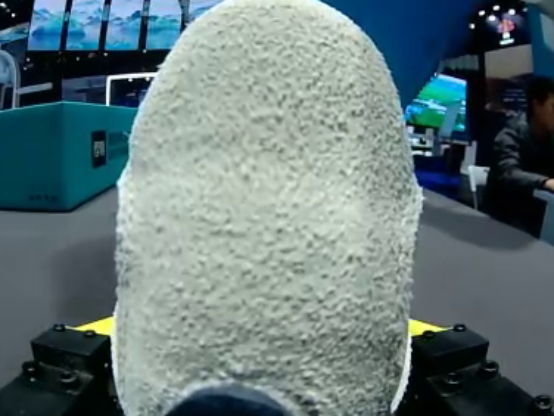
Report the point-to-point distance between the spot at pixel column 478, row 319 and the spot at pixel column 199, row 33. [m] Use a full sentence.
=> The direct distance between the spot at pixel column 478, row 319 and the spot at pixel column 199, row 33 works out to 0.215 m.
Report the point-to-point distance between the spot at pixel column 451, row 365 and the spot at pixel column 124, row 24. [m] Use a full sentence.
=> The direct distance between the spot at pixel column 451, row 365 and the spot at pixel column 124, row 24 works out to 5.716 m.
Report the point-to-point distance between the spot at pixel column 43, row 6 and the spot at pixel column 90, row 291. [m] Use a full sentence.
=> The direct distance between the spot at pixel column 43, row 6 and the spot at pixel column 90, row 291 works out to 6.265 m.
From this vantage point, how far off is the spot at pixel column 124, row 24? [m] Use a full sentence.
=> The depth of the spot at pixel column 124, row 24 is 4.106 m.
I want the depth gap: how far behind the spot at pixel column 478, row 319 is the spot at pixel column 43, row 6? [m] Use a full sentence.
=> Seen from the camera, the spot at pixel column 43, row 6 lies further off than the spot at pixel column 478, row 319 by about 3.273 m.
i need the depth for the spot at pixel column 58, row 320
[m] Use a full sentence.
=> Relative to the camera, the spot at pixel column 58, row 320 sits at a depth of 0.143 m.
